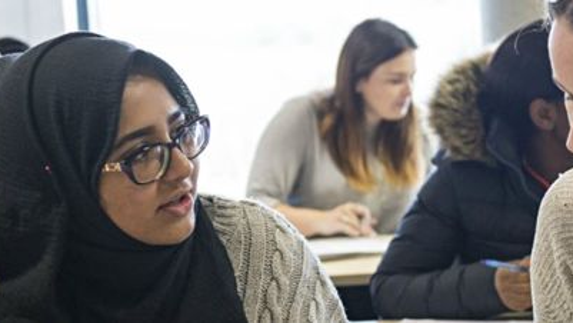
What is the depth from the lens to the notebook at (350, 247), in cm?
388.5
